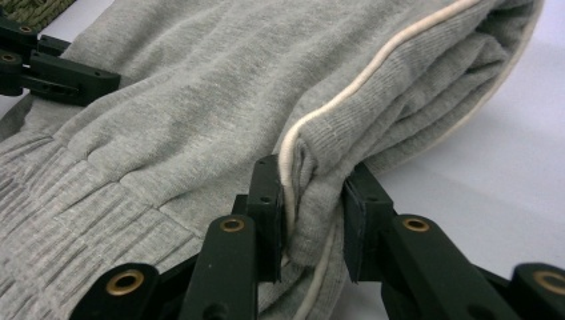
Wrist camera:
Estimate depth: the grey garment at [193, 100].
About 10.6cm

How far from the camera would you say point [305, 291] is?
About 8.4cm

How far from the camera would you say point [211, 180] is?
About 9.4cm

what depth is point [265, 242] at
About 7.3cm

